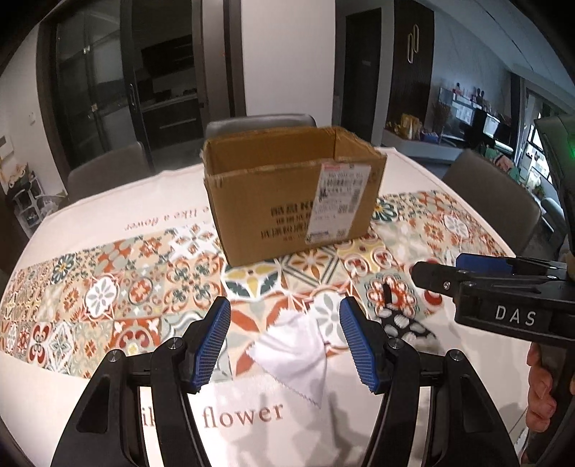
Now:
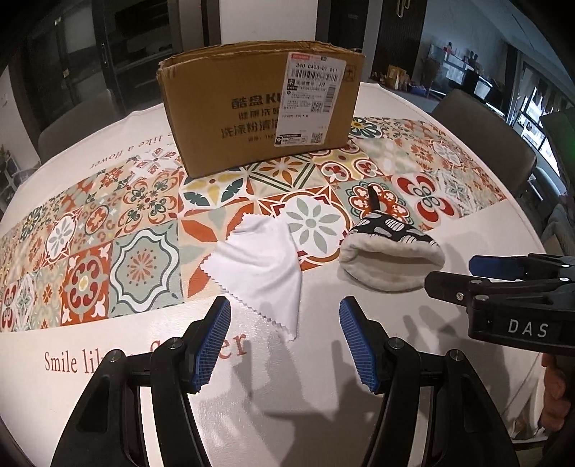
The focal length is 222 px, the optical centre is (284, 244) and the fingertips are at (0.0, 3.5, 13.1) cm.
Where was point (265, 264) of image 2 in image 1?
[299, 353]
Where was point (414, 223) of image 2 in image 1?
[420, 311]
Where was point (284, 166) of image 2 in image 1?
[313, 260]
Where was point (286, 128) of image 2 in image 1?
[316, 228]
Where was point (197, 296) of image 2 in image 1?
[243, 376]
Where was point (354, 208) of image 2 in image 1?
[371, 301]
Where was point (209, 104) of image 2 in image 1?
[252, 212]
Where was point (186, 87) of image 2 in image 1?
[231, 196]
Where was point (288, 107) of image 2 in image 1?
[318, 212]
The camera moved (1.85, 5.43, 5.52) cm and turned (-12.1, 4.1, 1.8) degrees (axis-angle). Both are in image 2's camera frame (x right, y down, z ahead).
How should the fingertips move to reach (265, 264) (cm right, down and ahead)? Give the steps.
Same point in image 1: (299, 353)
Lens distortion: too large to triangulate
Estimated depth ≈ 19.2 cm
Right of the camera = (x − centre x) × depth / focal length = (265 − 284) × 19.2 / 222 = -1.6 cm
Down from the camera = (y − centre y) × depth / focal length = (264 − 244) × 19.2 / 222 = 1.7 cm
Offset = (right, down, depth) − fingertips = (-1.6, 1.7, 19.2) − (0.0, 3.5, 13.1) = (-1.6, -1.8, 6.1) cm
Would closing now pinch that exact spot? no
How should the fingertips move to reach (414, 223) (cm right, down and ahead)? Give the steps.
Same point in image 1: (420, 311)
Lens distortion: too large to triangulate
Estimated depth ≈ 22.9 cm
Right of the camera ≈ 15.3 cm
Down from the camera ≈ -2.5 cm
Offset = (right, down, depth) − fingertips = (15.3, -2.5, 22.9) − (0.0, 3.5, 13.1) = (15.3, -6.0, 9.8) cm
Would closing now pinch that exact spot? no
